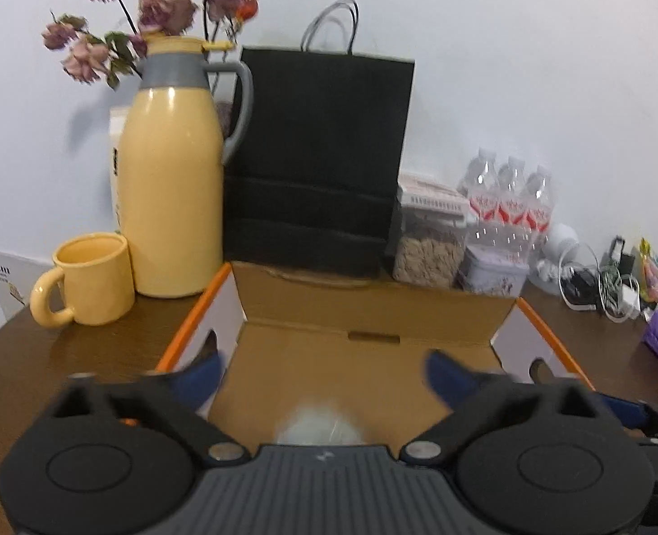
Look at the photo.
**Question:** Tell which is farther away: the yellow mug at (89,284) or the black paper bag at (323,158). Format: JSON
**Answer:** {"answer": "black paper bag"}

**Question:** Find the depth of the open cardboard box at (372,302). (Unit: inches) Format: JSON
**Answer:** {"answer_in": 13.8}

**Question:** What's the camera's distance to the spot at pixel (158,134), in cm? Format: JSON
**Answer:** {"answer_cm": 31.3}

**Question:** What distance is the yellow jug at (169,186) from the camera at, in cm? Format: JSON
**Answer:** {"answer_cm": 33.7}

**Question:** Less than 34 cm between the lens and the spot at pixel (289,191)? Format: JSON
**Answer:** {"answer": false}

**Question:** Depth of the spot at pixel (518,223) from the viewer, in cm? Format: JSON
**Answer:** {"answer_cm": 53.0}

